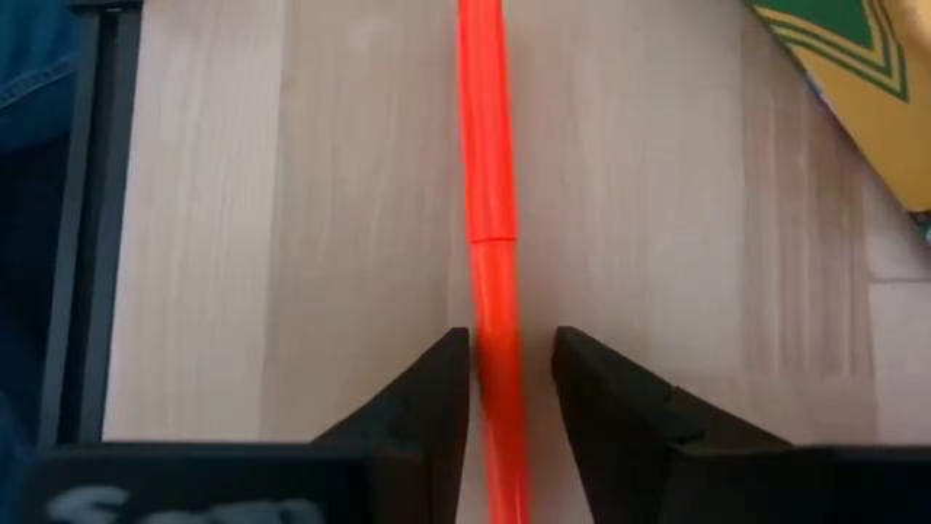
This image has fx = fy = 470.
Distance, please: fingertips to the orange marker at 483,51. 63 millimetres.
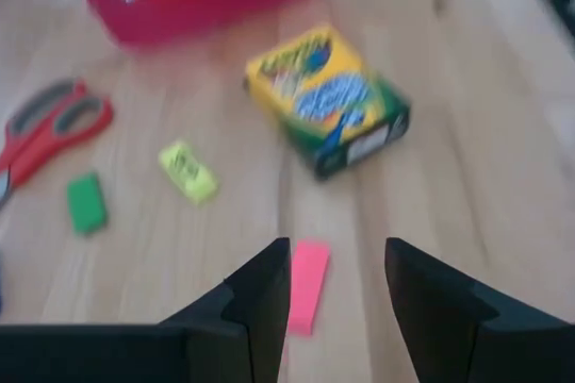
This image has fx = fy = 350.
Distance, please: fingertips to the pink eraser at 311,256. 88 millimetres.
